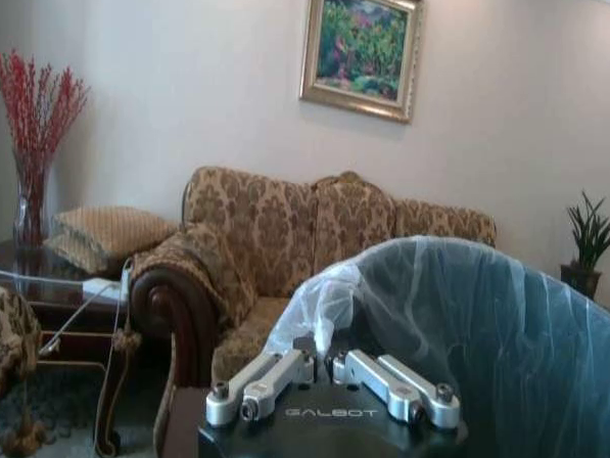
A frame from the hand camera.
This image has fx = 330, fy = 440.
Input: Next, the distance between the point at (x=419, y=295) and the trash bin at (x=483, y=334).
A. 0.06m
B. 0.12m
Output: A
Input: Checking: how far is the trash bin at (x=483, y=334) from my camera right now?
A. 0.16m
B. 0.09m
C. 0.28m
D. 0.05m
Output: C
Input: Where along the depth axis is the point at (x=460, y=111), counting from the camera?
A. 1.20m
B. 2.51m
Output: B
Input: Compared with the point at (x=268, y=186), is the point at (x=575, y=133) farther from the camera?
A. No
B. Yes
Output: B
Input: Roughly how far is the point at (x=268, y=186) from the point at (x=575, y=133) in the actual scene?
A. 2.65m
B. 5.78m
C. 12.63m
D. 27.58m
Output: A
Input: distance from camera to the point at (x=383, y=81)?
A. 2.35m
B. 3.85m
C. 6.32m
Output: A
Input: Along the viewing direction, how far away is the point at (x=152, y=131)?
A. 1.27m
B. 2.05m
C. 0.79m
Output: B
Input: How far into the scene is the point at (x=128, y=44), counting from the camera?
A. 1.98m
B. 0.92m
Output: A
